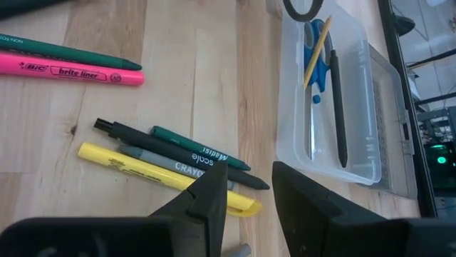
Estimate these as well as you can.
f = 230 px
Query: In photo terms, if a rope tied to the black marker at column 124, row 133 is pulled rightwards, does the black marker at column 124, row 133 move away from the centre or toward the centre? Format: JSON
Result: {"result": "toward the centre"}
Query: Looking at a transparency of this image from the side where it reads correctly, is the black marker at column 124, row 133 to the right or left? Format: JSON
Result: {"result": "left"}
